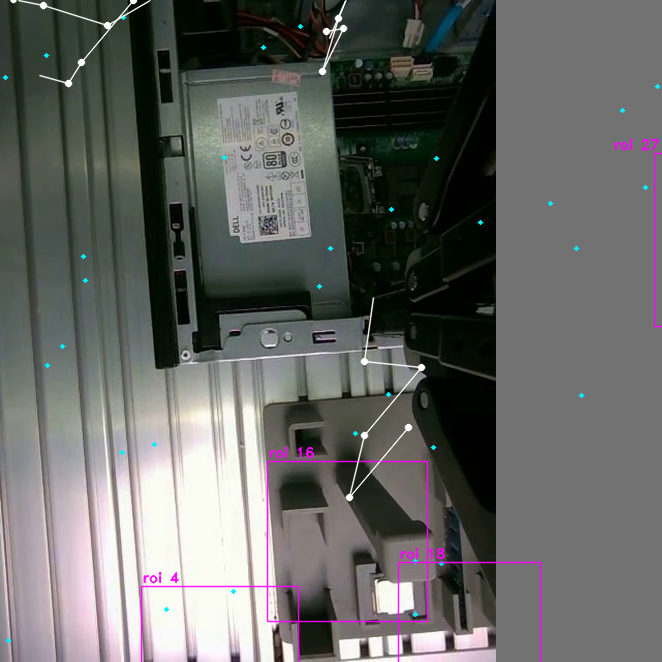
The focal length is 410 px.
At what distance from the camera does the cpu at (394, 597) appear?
~14 inches

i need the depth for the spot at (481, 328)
~3 inches

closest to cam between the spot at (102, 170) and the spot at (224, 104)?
The spot at (224, 104)

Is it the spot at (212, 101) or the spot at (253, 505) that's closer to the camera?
The spot at (212, 101)

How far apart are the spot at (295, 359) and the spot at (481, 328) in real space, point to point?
~12 inches

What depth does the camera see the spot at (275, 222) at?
~8 inches

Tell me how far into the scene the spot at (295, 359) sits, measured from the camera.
~15 inches

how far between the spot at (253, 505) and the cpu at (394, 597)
~6 inches

